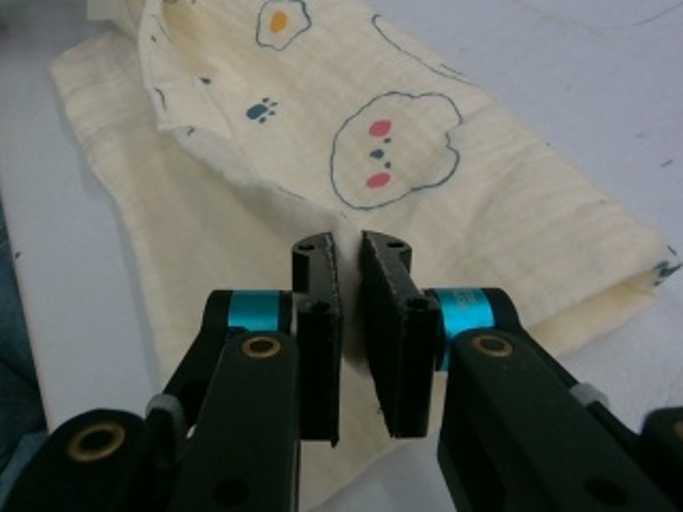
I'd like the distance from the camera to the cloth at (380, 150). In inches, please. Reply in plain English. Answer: Looks like 7.0 in.
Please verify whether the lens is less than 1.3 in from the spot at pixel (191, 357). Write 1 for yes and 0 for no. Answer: 0
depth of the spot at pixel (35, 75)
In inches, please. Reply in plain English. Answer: I'd estimate 10.6 in.
